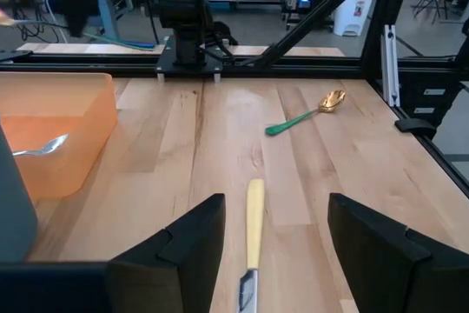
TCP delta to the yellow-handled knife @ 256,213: left 0.01 m, down 0.10 m, forward 0.16 m
